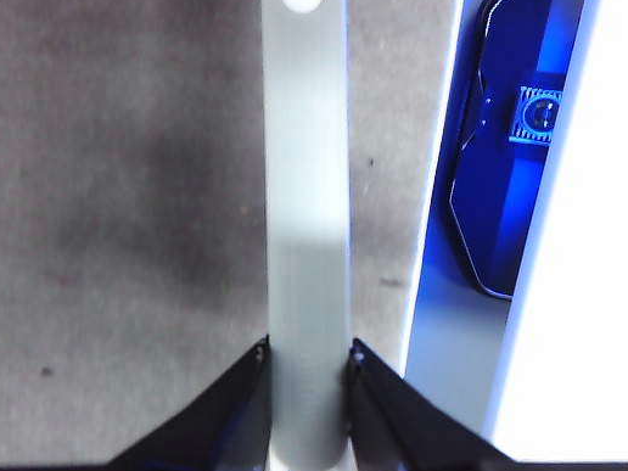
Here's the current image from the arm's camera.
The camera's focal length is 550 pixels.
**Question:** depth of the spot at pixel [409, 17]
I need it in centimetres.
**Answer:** 19.7 centimetres.

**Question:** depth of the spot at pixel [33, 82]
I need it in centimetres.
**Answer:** 22.6 centimetres.

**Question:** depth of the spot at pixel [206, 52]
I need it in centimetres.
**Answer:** 21.2 centimetres.

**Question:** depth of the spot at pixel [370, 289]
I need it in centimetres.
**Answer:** 21.4 centimetres.

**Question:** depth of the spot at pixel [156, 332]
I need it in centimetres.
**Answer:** 23.3 centimetres.

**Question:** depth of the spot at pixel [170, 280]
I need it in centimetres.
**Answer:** 22.8 centimetres.

